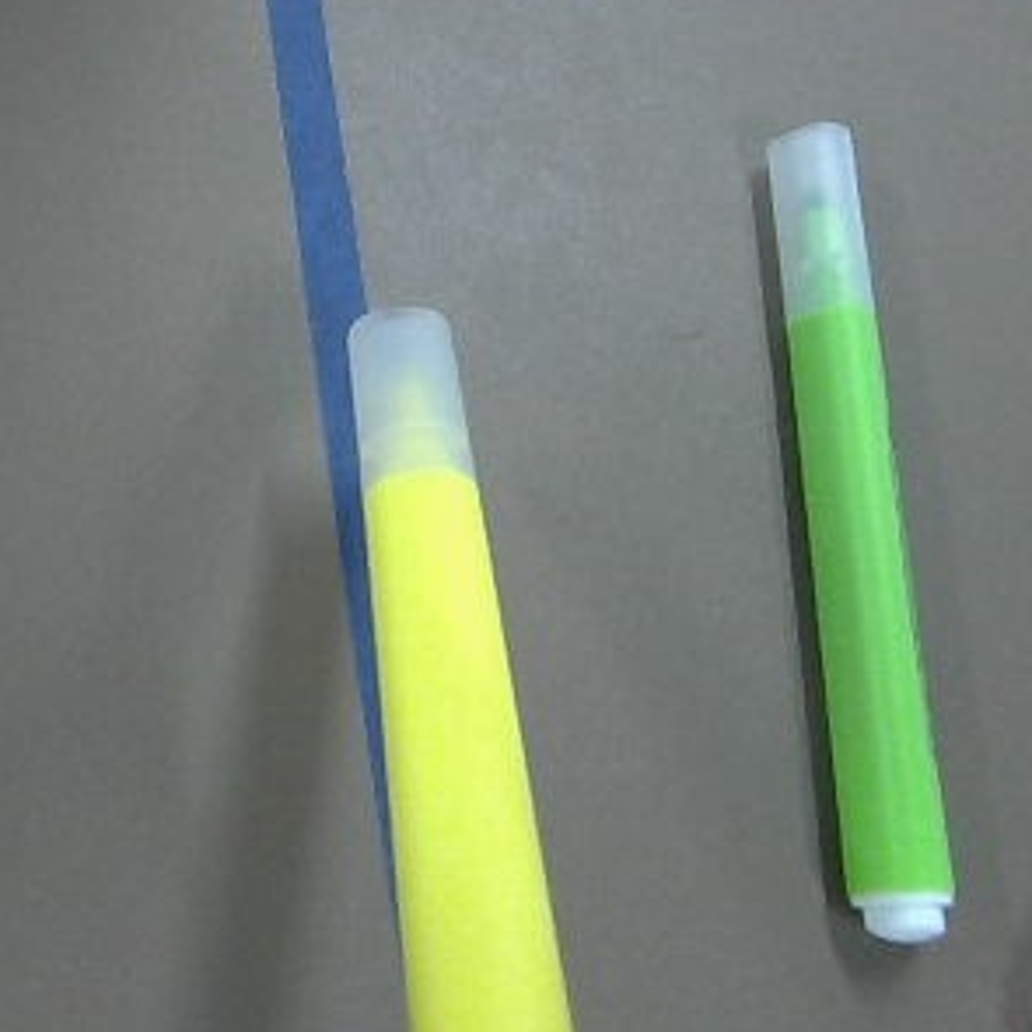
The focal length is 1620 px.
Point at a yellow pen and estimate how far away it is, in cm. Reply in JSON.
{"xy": [495, 1030], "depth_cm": 14.7}
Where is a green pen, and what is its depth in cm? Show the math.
Position in the image: (858, 547)
Edges: (805, 128), (907, 944)
Apparent size = √((907 − 805)² + (944 − 128)²) = 822 px
Real size ≈ 13.6 cm
Distance = focal length × real size / apparent size = 1620 × 13.6 / 822 = 26.8 cm
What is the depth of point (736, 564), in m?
0.268
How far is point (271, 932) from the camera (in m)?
0.233
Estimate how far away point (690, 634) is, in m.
0.262
